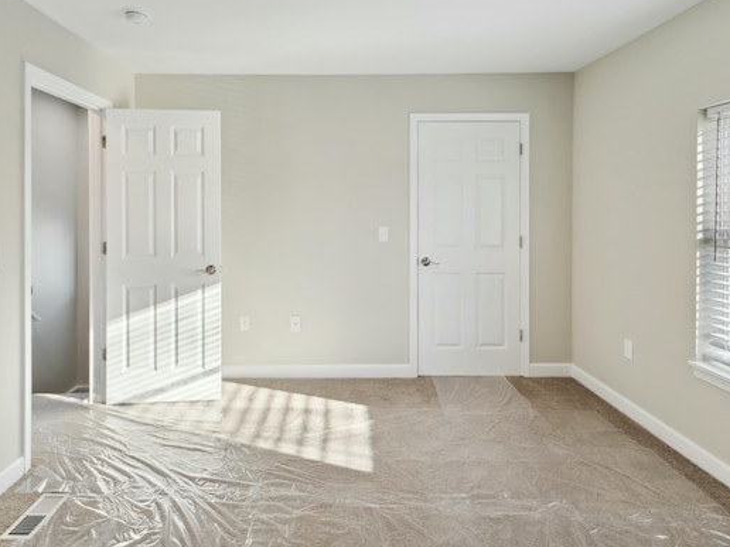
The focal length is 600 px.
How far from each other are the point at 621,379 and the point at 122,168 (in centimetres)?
367

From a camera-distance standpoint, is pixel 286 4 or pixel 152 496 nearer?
pixel 152 496

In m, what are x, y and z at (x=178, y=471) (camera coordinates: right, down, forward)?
(-0.94, 1.00, 2.97)

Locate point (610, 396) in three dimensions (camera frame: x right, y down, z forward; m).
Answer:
(1.69, 0.85, 4.22)

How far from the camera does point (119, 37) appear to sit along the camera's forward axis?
12.1ft

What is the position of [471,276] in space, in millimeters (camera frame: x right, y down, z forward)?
(856, 24, 4893)

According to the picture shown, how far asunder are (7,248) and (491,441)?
9.07 ft

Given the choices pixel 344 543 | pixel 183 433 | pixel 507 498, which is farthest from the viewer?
pixel 183 433

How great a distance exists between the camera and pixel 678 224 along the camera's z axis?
3404 millimetres

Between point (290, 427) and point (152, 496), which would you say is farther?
point (290, 427)

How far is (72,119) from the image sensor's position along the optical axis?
4.68 metres

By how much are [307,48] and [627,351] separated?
2.89 meters

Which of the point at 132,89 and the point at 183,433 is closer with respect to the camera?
the point at 183,433

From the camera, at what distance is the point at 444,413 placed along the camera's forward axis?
3993 millimetres

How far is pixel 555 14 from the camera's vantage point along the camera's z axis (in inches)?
134

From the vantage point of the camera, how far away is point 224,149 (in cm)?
475

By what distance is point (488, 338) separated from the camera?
16.2 feet

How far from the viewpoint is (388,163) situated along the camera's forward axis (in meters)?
4.82

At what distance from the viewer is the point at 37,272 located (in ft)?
14.2

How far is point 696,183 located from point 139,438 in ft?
11.1

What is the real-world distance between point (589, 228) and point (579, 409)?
1367 mm

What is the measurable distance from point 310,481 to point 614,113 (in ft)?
10.2

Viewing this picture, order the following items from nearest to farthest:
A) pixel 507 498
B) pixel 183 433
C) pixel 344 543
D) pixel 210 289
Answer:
pixel 344 543
pixel 507 498
pixel 183 433
pixel 210 289
